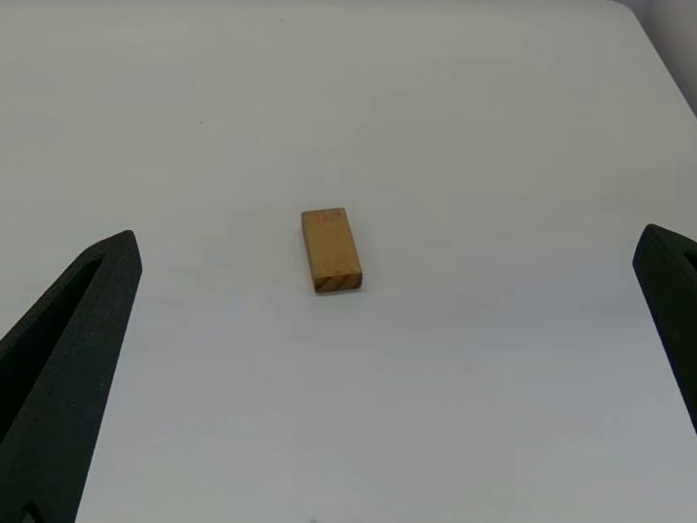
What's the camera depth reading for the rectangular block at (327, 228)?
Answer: 0.410 metres
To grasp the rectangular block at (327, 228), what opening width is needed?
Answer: 0.030 metres
